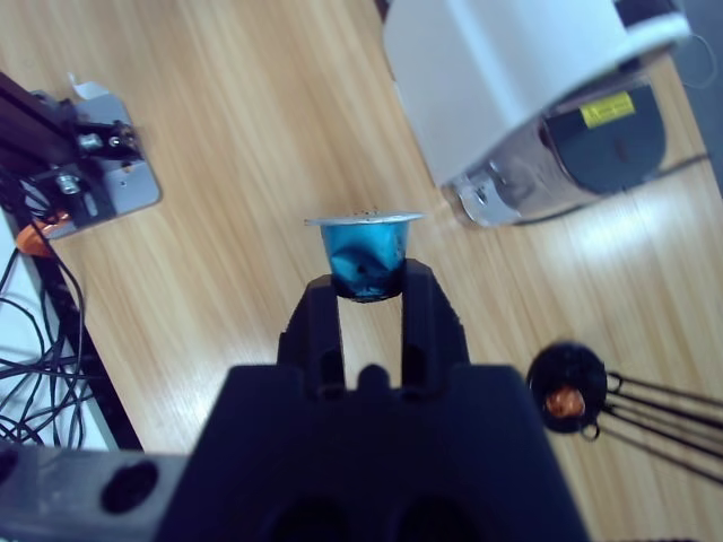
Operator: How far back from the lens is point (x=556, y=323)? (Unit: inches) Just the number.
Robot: 16
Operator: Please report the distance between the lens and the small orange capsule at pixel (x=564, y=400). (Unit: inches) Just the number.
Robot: 14
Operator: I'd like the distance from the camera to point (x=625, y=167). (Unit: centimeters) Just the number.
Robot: 23
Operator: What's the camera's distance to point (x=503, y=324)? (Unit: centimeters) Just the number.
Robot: 40
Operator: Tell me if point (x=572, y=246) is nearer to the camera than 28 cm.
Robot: no
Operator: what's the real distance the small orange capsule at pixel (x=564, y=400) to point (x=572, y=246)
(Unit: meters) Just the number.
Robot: 0.19
